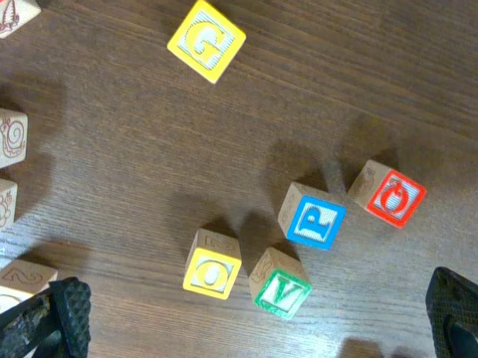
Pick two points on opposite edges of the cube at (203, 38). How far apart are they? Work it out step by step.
Actual size ≈ 3.0 cm
Edges: (183, 23), (231, 59)
Size in the image = √((231 − 183)² + (59 − 23)²) = 60 px
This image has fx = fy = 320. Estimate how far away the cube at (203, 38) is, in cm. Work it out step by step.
Depth = focal length × actual size / size in the image = 320 × 3.0 / 60 = 16.0 cm
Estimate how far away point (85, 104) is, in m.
0.199
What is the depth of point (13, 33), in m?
0.186
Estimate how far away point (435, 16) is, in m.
0.205
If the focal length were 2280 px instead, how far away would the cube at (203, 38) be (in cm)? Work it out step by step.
Depth = focal length × actual size / size in the image = 2280 × 3.0 / 60 = 114.0 cm
